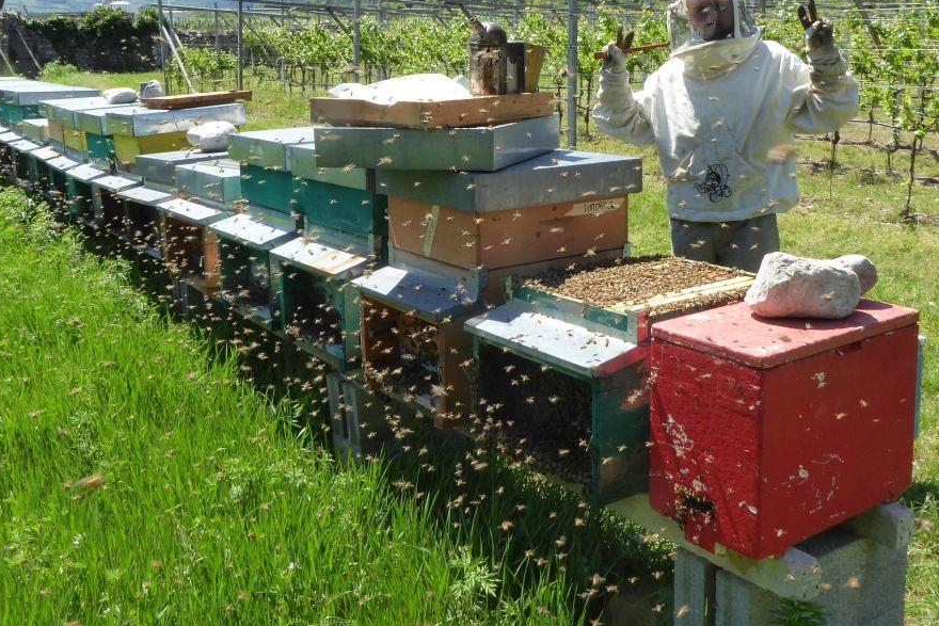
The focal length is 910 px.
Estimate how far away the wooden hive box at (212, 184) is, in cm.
507.6
